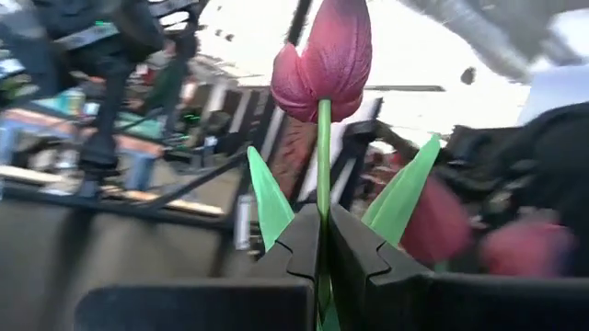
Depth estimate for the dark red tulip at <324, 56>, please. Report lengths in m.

0.096m

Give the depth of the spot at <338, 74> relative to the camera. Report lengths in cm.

9.7cm

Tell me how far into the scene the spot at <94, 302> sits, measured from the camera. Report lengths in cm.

3.4cm

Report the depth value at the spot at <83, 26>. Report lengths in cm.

25.1cm

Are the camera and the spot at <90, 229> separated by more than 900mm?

no

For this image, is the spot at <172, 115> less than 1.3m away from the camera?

no

